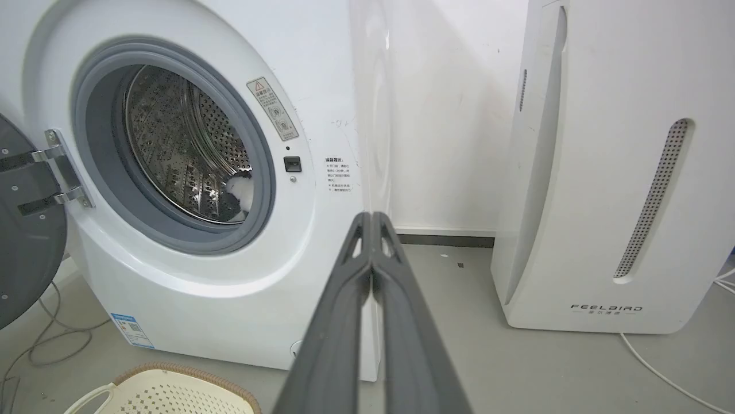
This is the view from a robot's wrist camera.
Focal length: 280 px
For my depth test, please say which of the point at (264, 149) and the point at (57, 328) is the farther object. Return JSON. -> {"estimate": "point at (57, 328)"}
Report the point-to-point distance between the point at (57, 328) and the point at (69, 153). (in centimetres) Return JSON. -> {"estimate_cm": 67.9}
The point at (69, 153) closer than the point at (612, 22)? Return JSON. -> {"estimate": false}
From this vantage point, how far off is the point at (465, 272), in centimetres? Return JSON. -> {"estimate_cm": 87.4}
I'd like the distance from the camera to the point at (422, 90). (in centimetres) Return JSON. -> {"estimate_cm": 78.0}
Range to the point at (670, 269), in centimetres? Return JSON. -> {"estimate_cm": 51.4}
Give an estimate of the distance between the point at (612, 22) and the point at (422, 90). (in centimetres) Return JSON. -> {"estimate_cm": 46.0}
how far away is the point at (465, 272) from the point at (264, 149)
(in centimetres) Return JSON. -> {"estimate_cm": 72.1}
